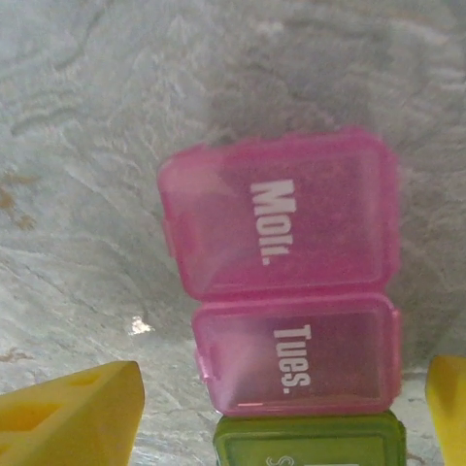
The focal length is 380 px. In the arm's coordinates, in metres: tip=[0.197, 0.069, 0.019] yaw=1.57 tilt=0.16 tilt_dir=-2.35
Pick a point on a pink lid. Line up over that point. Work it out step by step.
Pink lid: at (302, 356)
Where the gripper would land: (285, 376)
Offset right in the picture ≈ 0.005 m
Offset up in the picture ≈ 0.014 m
Picture right, in the arm's axes = (cos(yaw), sin(yaw)) = (cos(1.57), sin(1.57)) = (0.001, 1.000)
Picture up, in the arm's axes = (-sin(yaw), cos(yaw)) = (-1.000, 0.001)
Move = offset right * picture right + offset up * picture up = 0.005 * (0.001, 1.000) + 0.014 * (-1.000, 0.001) = (-0.014, 0.005) m
New position = tip + move = (0.197, 0.069) + (-0.014, 0.005) = (0.183, 0.074) m
Distance to move = sqrt((-0.014)^2 + 0.005^2) = 0.015 m
Lined up to begin with (within 0.02 m)? 0.015 < 0.02, so yes
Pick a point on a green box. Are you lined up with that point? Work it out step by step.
Green box: at (348, 441)
Where the gripper would land: (285, 376)
Offset right in the picture ≈ 0.015 m
Offset up in the picture ≈ -0.007 m
Picture right, in the arm's axes = (cos(yaw), sin(yaw)) = (cos(1.57), sin(1.57)) = (0.001, 1.000)
Picture up, in the arm's axes = (-sin(yaw), cos(yaw)) = (-1.000, 0.001)
Move = offset right * picture right + offset up * picture up = 0.015 * (0.001, 1.000) + (-0.007) * (-1.000, 0.001) = (0.007, 0.015) m
New position = tip + move = (0.197, 0.069) + (0.007, 0.015) = (0.204, 0.084) m
Distance to move = sqrt(0.007^2 + 0.015^2) = 0.017 m
Lined up (within 0.02 m)? 0.017 < 0.02, so yes
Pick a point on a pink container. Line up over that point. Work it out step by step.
Pink container: at (281, 227)
Where the gripper would land: (285, 376)
Offset right in the picture ≈ 0.001 m
Offset up in the picture ≈ 0.042 m
Picture right, in the arm's axes = (cos(yaw), sin(yaw)) = (cos(1.57), sin(1.57)) = (0.001, 1.000)
Picture up, in the arm's axes = (-sin(yaw), cos(yaw)) = (-1.000, 0.001)
Move = offset right * picture right + offset up * picture up = 0.001 * (0.001, 1.000) + 0.042 * (-1.000, 0.001) = (-0.042, 0.001) m
New position = tip + move = (0.197, 0.069) + (-0.042, 0.001) = (0.155, 0.070) m
Distance to move = sqrt((-0.042)^2 + 0.001^2) = 0.042 m
Lined up to begin with (within 0.02 m)? 0.042 >= 0.02, so no
